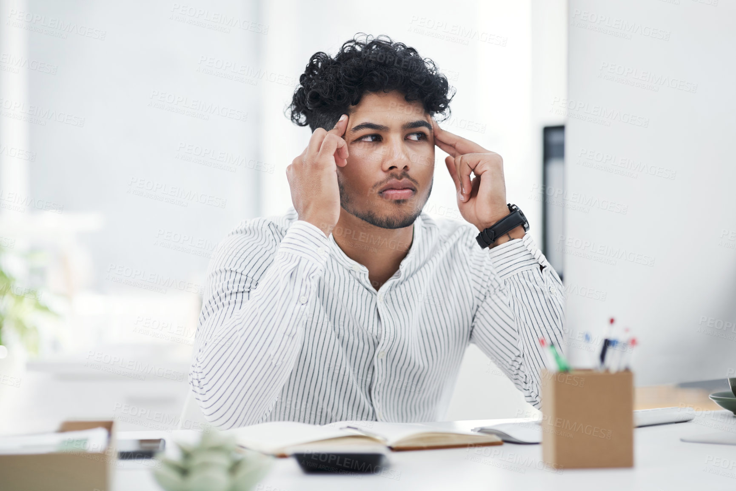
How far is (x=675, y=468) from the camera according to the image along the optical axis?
65cm

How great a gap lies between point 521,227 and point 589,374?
580 mm

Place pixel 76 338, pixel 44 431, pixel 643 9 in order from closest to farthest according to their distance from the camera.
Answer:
pixel 44 431
pixel 643 9
pixel 76 338

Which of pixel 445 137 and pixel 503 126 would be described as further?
pixel 503 126

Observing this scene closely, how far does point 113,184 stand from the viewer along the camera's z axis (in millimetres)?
3367

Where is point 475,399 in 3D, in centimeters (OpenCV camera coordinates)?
(28, 40, 155)

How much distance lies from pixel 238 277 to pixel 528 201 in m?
1.99

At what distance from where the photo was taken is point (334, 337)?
1233 mm

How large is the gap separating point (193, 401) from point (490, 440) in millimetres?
580

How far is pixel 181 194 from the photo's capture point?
3.45 metres

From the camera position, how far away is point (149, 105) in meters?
3.43

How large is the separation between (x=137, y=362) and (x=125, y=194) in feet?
3.32

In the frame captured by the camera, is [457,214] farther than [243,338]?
Yes

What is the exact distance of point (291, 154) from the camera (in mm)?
3393

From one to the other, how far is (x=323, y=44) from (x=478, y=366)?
90.3 inches

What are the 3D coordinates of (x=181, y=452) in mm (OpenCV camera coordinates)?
(-157, 173, 506)

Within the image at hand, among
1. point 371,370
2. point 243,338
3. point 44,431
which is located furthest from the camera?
point 371,370

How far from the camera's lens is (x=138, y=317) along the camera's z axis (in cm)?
334

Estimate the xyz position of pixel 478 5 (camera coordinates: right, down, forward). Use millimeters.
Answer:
(542, -1178, 2957)

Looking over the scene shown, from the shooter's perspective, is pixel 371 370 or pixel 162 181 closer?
pixel 371 370

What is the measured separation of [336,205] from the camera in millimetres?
1140

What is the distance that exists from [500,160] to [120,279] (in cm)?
271

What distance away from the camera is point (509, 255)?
3.70 ft
